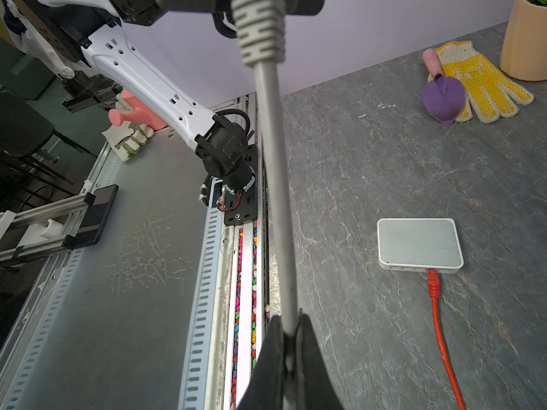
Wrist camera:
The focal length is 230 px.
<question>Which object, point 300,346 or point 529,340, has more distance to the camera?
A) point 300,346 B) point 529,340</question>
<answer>B)</answer>
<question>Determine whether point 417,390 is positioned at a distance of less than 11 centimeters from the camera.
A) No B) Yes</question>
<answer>A)</answer>
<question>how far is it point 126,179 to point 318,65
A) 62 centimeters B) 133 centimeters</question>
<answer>A)</answer>
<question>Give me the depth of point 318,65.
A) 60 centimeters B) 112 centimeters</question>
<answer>A)</answer>
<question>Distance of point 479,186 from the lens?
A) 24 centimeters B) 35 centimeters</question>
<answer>B)</answer>
